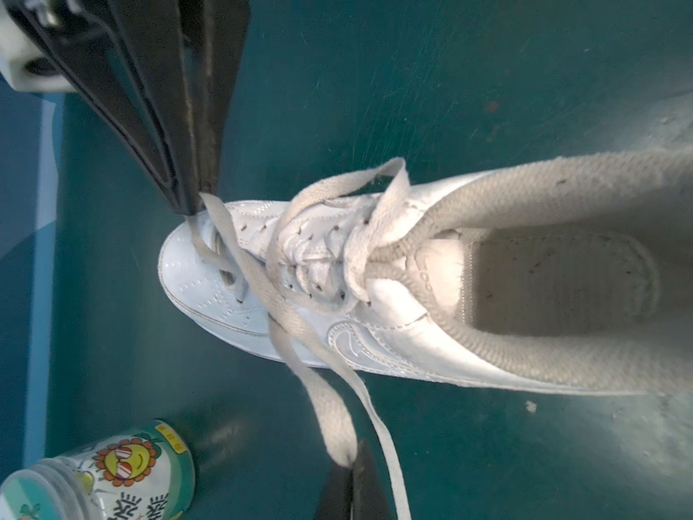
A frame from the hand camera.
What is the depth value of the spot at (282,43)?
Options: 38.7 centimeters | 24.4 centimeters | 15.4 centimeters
24.4 centimeters
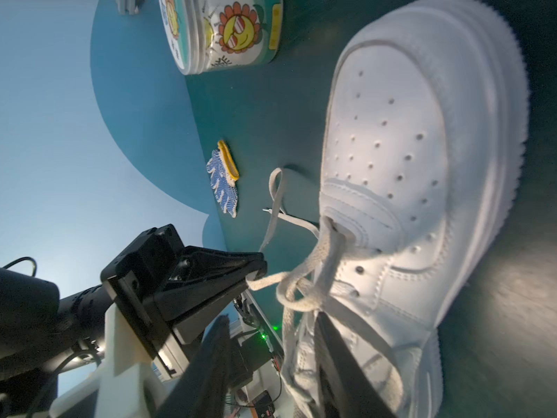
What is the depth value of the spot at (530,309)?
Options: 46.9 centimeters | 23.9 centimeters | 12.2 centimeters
12.2 centimeters
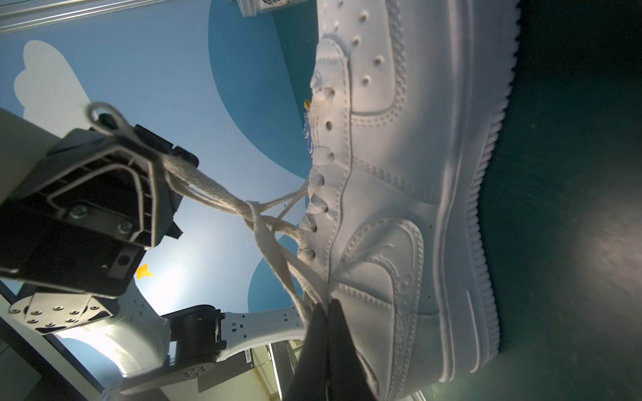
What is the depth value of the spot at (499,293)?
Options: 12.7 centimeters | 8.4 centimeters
12.7 centimeters
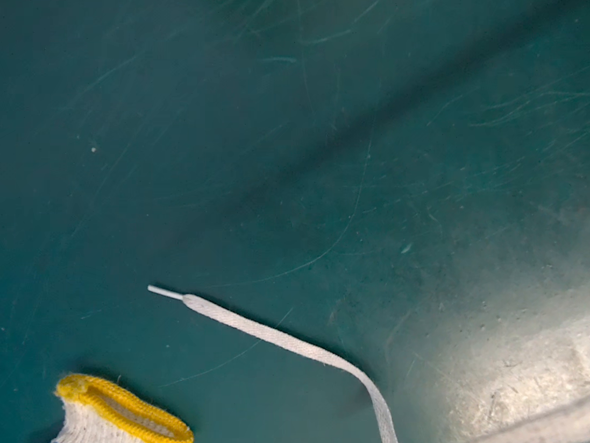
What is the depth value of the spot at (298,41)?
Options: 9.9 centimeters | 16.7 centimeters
16.7 centimeters
